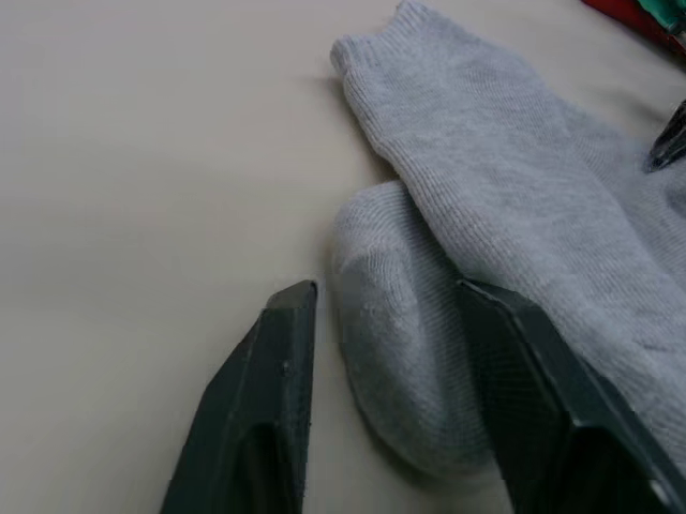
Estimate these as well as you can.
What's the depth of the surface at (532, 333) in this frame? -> roughly 69 mm
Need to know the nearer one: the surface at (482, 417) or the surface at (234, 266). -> the surface at (482, 417)
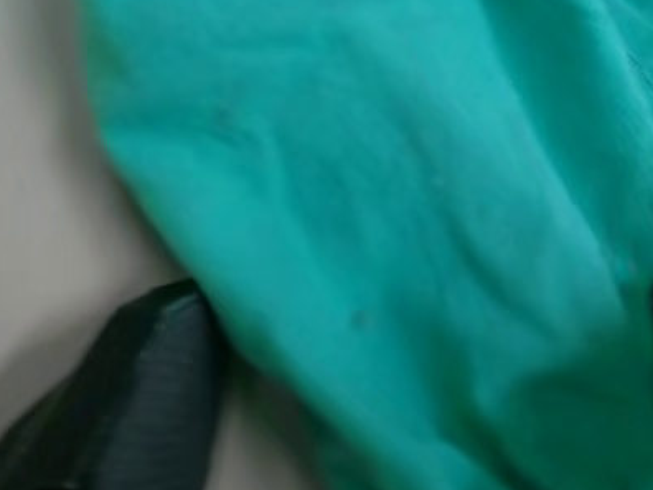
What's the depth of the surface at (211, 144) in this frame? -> roughly 89 mm
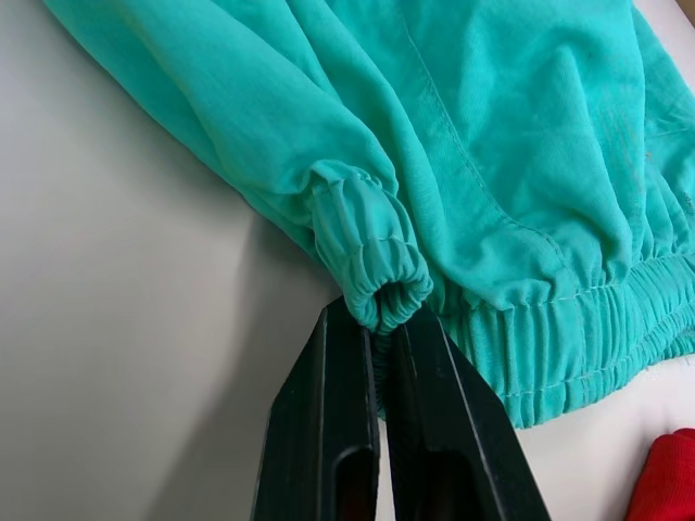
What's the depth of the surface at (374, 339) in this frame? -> roughly 76 mm
